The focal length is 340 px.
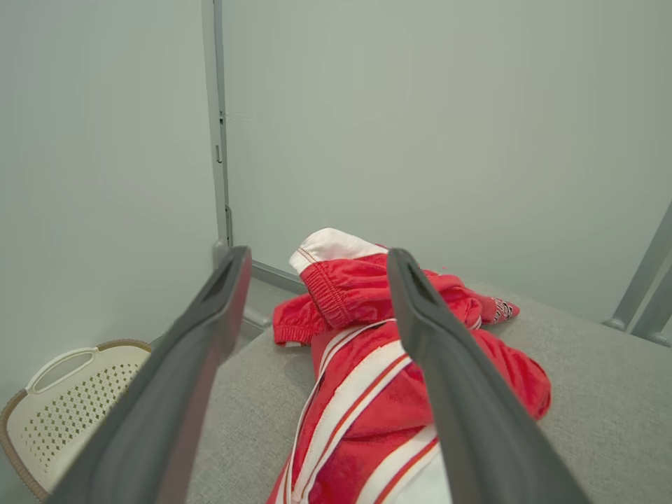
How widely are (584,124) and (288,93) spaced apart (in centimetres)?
59.6

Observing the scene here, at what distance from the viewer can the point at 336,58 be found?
0.724 m

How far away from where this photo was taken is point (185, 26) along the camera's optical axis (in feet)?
1.838

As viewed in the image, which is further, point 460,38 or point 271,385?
point 460,38

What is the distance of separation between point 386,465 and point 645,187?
65.7cm

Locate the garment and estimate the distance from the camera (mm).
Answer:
(350,307), 253 mm

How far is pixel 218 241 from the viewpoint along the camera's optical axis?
0.805 m

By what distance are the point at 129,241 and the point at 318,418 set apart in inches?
20.76

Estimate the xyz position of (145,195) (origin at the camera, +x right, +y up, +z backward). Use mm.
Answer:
(-345, 102, -590)

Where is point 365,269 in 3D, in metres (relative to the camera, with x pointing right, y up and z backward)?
(0.023, -0.013, -0.276)

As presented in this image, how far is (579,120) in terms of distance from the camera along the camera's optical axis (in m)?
0.593

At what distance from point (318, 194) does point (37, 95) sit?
0.591 m

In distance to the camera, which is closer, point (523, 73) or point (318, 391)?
point (318, 391)

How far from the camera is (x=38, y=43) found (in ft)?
1.258

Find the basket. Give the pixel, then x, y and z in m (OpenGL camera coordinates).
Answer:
(69, 398), at (-0.461, -0.256, -0.554)

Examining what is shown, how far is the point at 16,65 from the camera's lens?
37.1 cm

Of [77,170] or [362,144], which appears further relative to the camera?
[362,144]

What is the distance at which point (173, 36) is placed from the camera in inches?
21.50

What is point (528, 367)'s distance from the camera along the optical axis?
284 millimetres
